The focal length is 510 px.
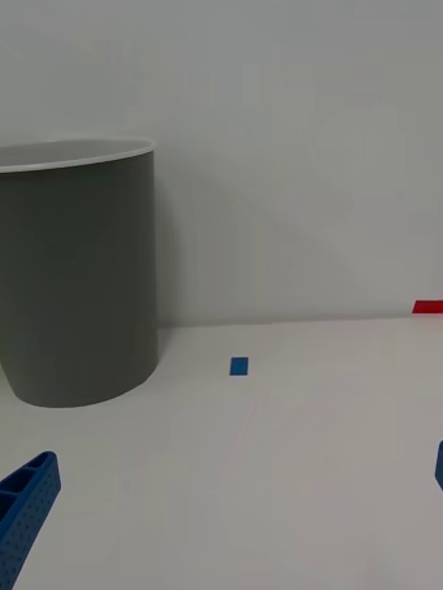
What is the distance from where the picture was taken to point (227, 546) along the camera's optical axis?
334mm

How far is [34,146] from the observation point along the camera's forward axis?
0.563 meters

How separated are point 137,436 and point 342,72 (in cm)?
41.6

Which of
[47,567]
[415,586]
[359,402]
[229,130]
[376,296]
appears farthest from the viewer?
[376,296]

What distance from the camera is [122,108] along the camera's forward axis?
555 mm

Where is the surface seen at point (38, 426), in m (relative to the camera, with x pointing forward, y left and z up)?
(0.472, 0.168, -0.122)

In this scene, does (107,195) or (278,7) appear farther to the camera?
(278,7)

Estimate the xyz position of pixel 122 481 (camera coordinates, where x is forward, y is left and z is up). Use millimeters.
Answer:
(399, 77, -147)

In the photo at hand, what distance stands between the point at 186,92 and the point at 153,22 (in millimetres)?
72

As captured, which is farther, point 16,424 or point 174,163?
point 174,163

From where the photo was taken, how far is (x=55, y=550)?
0.340 meters

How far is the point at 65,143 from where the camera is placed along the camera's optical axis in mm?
565

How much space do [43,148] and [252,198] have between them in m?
0.233

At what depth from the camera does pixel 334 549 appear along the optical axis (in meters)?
0.325

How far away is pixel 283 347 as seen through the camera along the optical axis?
1.913 feet

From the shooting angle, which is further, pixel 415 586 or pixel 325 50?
pixel 325 50

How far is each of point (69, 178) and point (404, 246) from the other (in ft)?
1.295

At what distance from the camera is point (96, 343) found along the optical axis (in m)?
0.479

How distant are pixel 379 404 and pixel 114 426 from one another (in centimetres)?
24.7

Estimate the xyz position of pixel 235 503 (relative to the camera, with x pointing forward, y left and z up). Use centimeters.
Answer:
(36.9, -1.1, -15.3)

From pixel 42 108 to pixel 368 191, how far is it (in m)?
0.368

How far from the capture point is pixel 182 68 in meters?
0.537

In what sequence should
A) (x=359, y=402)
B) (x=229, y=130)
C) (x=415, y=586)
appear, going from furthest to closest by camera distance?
(x=229, y=130)
(x=359, y=402)
(x=415, y=586)
